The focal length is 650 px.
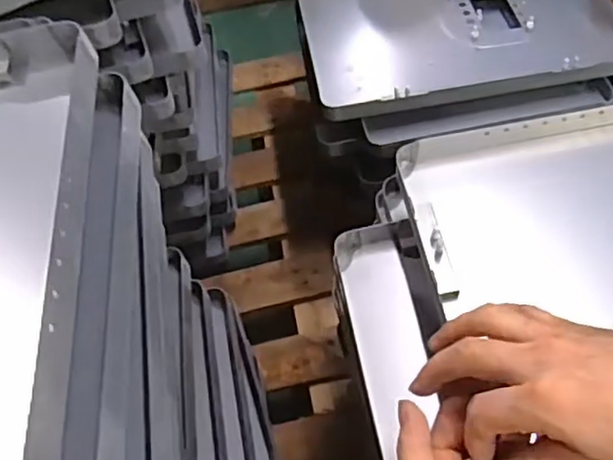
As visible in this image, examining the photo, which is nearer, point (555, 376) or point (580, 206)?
point (555, 376)

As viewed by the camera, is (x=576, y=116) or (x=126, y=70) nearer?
(x=576, y=116)

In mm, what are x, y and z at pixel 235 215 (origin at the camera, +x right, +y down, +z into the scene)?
(-117, -25, 1116)

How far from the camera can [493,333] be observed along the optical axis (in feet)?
1.183

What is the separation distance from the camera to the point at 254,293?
41.10 inches

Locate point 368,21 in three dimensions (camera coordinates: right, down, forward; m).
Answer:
(0.096, -0.324, 1.002)

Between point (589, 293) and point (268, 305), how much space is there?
48.0cm

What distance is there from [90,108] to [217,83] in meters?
0.728

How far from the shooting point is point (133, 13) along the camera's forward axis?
31.32 inches

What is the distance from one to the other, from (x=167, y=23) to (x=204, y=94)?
250mm

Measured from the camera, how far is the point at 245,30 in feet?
5.428

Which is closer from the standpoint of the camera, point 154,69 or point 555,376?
point 555,376

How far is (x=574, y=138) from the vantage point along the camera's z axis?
2.246ft

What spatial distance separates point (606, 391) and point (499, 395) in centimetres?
5.4

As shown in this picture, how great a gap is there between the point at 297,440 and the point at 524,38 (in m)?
0.666

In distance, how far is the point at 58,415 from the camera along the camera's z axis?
330mm

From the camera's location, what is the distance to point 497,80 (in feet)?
2.815

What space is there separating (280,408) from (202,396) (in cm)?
35.8

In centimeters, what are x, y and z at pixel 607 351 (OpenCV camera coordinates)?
(15.1, 6.1, 31.4)

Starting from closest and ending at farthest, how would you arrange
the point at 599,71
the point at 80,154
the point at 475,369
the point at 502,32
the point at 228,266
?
the point at 475,369 → the point at 80,154 → the point at 599,71 → the point at 502,32 → the point at 228,266

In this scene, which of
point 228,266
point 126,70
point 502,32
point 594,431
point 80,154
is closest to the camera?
point 594,431

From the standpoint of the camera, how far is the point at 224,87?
1191 millimetres

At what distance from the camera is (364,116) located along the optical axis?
854 millimetres
